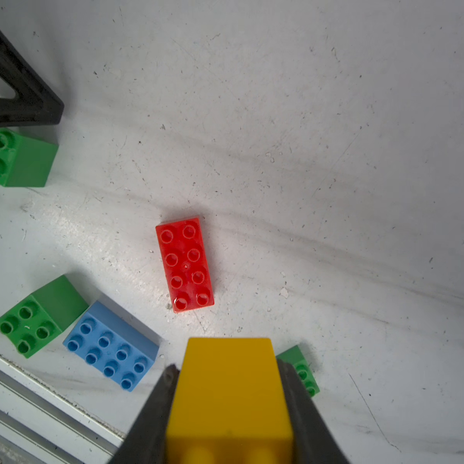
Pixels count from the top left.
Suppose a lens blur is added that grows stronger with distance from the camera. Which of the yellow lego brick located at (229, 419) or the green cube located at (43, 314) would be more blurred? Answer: The green cube.
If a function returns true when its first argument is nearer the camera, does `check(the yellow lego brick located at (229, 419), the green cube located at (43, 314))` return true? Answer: Yes.
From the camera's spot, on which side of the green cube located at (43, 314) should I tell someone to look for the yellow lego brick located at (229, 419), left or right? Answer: Right.
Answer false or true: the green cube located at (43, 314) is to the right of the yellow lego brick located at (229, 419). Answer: False.
